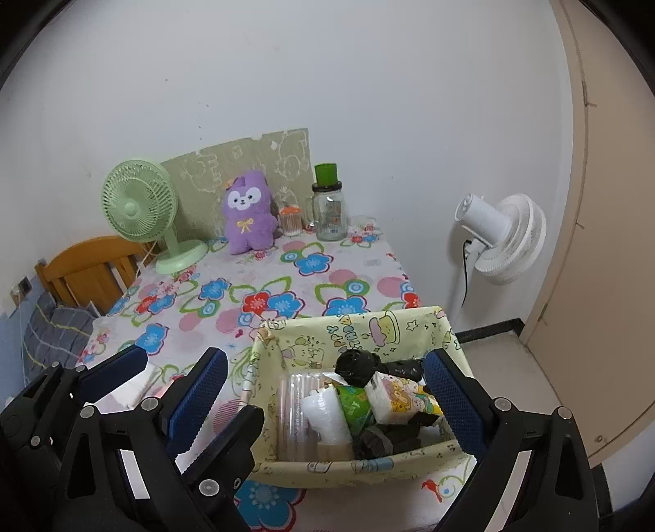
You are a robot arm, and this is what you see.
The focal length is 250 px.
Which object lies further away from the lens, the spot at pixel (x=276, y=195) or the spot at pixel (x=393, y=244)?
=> The spot at pixel (x=393, y=244)
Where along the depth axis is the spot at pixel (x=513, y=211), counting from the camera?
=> About 54.9 centimetres
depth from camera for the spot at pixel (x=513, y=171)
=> About 63.6 centimetres
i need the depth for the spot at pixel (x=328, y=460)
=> About 18.9 centimetres
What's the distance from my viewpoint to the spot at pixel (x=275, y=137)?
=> About 59.1 centimetres
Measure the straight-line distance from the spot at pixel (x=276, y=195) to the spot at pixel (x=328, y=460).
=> About 65.7 centimetres
